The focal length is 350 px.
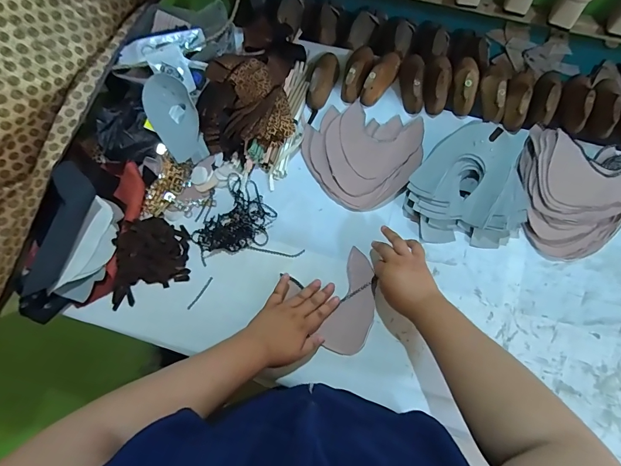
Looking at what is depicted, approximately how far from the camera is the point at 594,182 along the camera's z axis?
569 millimetres

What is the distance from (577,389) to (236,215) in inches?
25.59

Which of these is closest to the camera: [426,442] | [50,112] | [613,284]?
[426,442]

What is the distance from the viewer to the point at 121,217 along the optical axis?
0.707 m

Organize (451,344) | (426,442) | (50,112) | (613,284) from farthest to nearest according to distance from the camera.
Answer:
(50,112), (613,284), (451,344), (426,442)

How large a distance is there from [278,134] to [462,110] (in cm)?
36.4

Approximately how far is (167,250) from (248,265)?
0.148 meters

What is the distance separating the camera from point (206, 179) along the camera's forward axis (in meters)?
0.711

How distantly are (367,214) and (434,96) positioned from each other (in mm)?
267

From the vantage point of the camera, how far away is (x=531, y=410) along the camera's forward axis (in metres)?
0.350

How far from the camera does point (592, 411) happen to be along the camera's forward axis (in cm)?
52.0

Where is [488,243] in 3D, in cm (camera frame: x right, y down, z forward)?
(32.2, 1.8, 61.5)

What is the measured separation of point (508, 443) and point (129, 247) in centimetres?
63.3

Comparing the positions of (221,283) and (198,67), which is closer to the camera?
(221,283)

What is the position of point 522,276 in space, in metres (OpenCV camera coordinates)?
(0.377, 0.076, 0.598)

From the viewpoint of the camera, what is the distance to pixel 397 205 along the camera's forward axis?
658mm

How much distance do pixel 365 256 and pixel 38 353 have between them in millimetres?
685

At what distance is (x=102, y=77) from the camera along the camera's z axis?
2.404ft

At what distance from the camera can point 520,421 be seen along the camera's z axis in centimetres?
34.5

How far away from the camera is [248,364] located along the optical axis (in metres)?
0.483

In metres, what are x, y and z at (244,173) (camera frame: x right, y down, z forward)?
(-0.126, -0.117, 0.711)

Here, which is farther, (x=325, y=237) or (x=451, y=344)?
(x=325, y=237)
